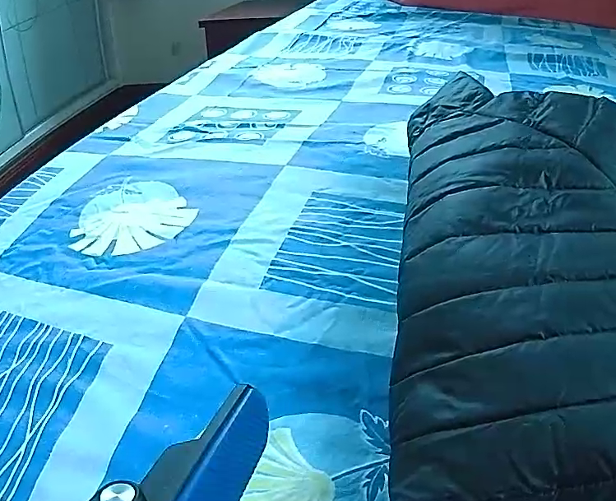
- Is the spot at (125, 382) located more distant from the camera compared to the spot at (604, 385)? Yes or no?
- yes
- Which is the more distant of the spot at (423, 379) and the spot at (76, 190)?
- the spot at (76, 190)
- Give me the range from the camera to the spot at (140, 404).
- approximately 11.7 inches
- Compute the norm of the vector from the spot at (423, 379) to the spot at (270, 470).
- approximately 3.9 inches
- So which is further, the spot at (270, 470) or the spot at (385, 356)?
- the spot at (385, 356)
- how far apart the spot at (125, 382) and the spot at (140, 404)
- approximately 0.9 inches
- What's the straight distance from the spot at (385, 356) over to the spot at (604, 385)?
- approximately 5.9 inches
